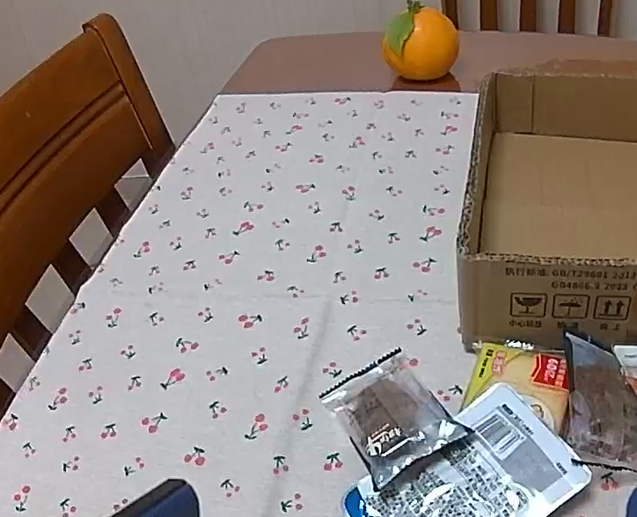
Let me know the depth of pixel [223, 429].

Maybe 38.0 centimeters.

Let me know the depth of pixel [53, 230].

Maybe 58.9 centimeters.

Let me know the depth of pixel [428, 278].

Maybe 44.9 centimeters.

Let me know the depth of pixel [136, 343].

Maybe 44.9 centimeters.

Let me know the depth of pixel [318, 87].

Maybe 70.0 centimeters.

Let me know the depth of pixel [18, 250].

Maybe 54.4 centimeters.

